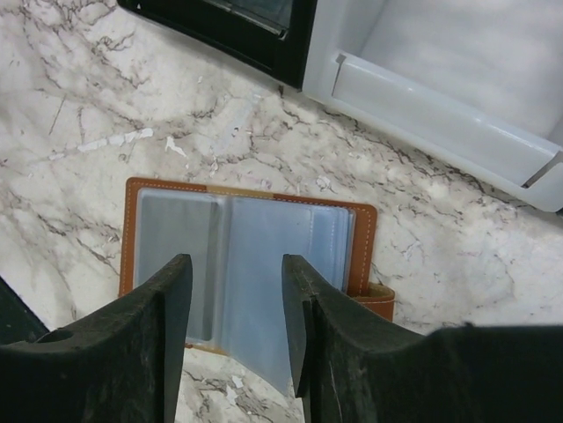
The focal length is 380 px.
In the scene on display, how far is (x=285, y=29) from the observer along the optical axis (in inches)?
6.72

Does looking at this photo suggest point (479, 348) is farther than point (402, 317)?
No

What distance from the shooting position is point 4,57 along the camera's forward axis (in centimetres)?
27.4

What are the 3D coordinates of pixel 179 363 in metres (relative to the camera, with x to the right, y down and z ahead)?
(-0.033, 0.049, 0.121)

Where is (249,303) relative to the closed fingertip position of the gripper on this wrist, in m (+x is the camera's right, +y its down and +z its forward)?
(-0.002, 0.034, 0.072)

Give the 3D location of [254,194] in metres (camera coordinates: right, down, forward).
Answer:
(-0.016, -0.010, 0.227)

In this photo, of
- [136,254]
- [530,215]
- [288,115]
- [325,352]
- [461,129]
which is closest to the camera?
[325,352]

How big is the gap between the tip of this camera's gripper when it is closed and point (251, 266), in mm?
72

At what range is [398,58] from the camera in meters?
0.199

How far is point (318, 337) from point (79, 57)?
0.263 m

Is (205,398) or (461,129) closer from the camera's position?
(461,129)

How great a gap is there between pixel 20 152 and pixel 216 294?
19.1 cm

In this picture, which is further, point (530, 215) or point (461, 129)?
point (530, 215)

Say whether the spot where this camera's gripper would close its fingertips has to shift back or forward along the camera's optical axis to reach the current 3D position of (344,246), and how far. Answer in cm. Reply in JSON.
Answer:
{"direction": "forward", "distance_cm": 5.9}

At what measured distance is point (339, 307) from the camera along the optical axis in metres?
0.092

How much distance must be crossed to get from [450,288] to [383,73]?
114 mm

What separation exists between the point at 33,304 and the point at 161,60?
0.684ft

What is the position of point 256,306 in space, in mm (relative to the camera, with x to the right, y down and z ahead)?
(-15, 54, 218)

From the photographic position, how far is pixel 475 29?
0.190 m

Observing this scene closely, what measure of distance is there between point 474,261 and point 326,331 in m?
0.147

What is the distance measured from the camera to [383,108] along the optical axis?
170 mm

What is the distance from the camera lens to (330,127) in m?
0.213

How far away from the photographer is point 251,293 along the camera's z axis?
0.220 meters

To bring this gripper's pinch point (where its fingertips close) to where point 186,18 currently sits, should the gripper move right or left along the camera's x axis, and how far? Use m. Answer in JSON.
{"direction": "left", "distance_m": 0.032}

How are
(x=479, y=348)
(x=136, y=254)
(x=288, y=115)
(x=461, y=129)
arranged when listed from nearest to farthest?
(x=479, y=348), (x=461, y=129), (x=288, y=115), (x=136, y=254)

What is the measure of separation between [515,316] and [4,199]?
0.349 m

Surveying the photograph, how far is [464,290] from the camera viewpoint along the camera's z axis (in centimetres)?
20.0
